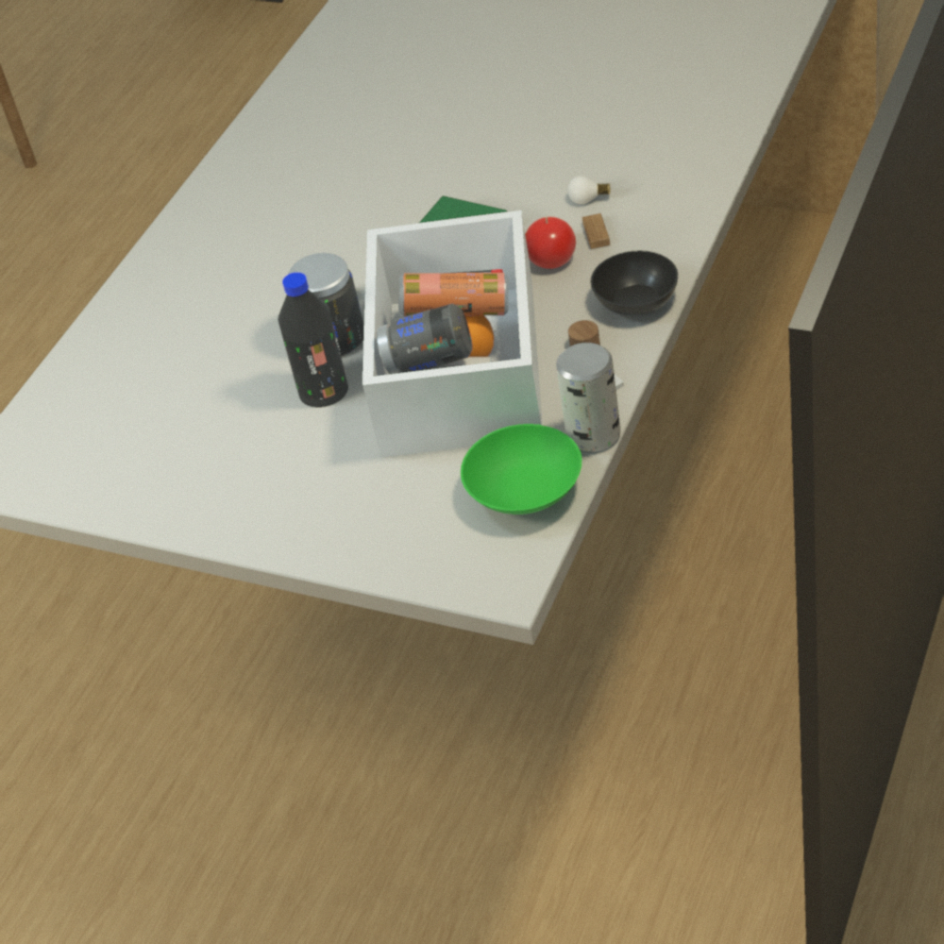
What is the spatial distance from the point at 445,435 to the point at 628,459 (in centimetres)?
90.5

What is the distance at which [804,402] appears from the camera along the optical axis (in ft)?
5.363

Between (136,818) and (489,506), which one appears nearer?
(489,506)

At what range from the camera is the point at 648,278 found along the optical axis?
2426 mm

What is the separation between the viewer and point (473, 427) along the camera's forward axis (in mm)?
2239

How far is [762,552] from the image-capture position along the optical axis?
2.914 metres

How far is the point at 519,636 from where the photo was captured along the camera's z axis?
2061mm

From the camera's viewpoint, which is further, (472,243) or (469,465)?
(472,243)

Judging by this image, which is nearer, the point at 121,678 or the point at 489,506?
the point at 489,506

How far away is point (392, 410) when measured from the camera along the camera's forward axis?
2.217 metres

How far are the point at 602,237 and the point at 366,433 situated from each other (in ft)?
1.469

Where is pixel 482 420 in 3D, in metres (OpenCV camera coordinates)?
(0.013, -0.062, 2.232)

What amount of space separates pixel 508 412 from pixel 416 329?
0.481 ft

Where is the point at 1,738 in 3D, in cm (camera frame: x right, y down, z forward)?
(-72.4, 41.0, 286.3)

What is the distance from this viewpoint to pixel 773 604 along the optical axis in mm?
2836

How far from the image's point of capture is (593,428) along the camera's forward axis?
2.193 m

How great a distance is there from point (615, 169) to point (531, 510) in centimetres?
69.8

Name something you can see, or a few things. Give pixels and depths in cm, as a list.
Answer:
- block (596, 230): 250.6 cm
- bowl (634, 282): 243.0 cm
